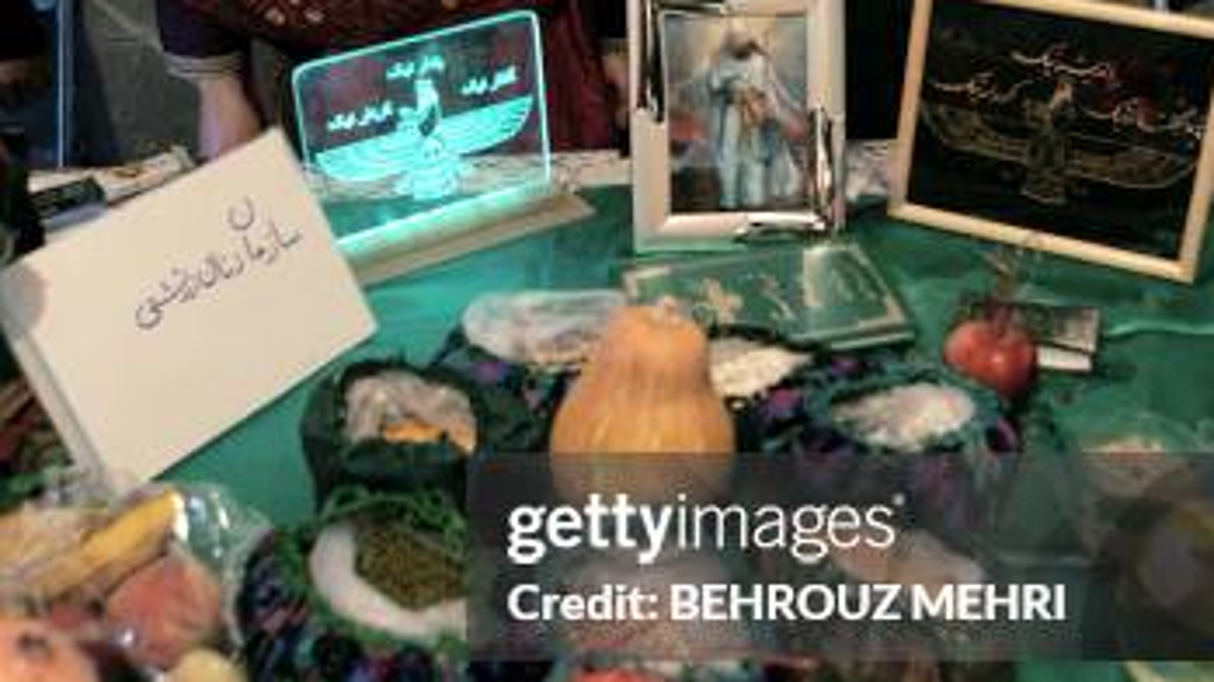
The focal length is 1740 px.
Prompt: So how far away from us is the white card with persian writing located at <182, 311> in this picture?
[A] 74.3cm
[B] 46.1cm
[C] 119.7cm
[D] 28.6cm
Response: [C]

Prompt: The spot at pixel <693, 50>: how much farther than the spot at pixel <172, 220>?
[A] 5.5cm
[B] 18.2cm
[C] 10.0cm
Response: [B]

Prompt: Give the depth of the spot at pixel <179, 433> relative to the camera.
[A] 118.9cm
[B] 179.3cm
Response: [A]

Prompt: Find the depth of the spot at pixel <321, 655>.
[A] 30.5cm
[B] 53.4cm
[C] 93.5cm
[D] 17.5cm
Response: [C]

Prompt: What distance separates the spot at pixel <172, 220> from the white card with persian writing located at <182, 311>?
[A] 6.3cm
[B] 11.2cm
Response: [A]

